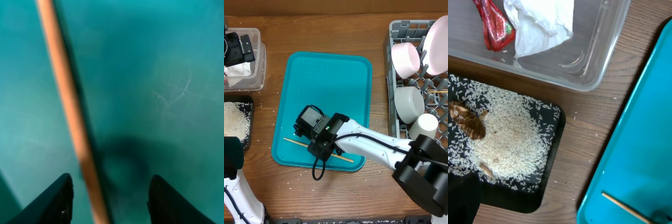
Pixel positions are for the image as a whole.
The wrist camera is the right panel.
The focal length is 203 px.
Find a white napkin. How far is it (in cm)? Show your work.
Location: (540, 22)
Endpoints: (515, 29), (572, 29)
Span in the image = 572 - 515 = 57 px
Real span ≈ 7.7 cm
Depth = focal length * real span / span in the image = 203 * 7.7 / 57 = 27.4 cm
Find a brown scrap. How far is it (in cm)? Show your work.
Location: (465, 119)
Endpoints: (449, 103), (483, 137)
Span in the image = sqrt((483 - 449)^2 + (137 - 103)^2) = 48 px
Real span ≈ 7.3 cm
Depth = focal length * real span / span in the image = 203 * 7.3 / 48 = 30.9 cm
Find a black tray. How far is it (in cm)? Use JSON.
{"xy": [557, 118], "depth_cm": 32.9}
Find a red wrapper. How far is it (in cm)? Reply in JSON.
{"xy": [493, 25], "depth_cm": 27.2}
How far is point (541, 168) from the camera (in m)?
0.346
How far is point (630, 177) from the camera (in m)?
0.356
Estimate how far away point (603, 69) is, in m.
0.218
